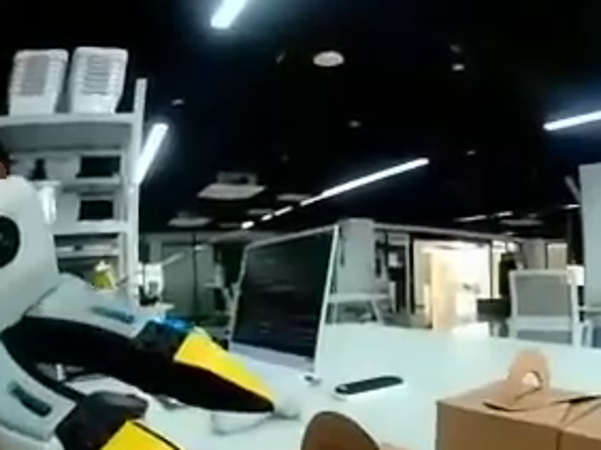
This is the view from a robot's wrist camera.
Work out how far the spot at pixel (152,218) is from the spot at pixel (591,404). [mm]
6039 millimetres.
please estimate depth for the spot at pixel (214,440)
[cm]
44 centimetres.
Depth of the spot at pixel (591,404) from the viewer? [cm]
23 centimetres.
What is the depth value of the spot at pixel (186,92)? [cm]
388 centimetres.
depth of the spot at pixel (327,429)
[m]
0.15 metres.
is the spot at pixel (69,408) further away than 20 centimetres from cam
No.
